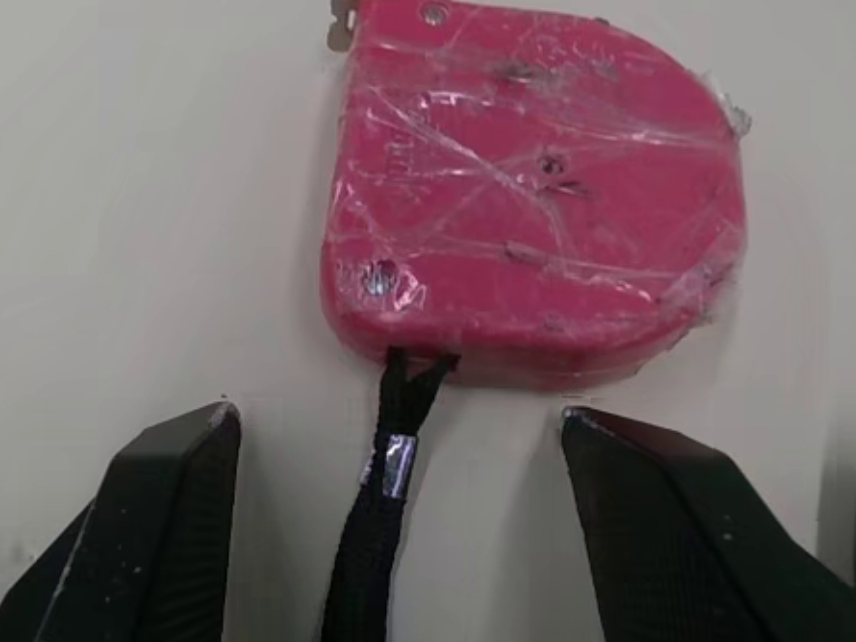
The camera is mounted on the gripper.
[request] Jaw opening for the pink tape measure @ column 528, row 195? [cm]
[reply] I'd say 5.8 cm.
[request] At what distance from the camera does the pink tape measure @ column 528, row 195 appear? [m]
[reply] The pink tape measure @ column 528, row 195 sits about 0.105 m away.
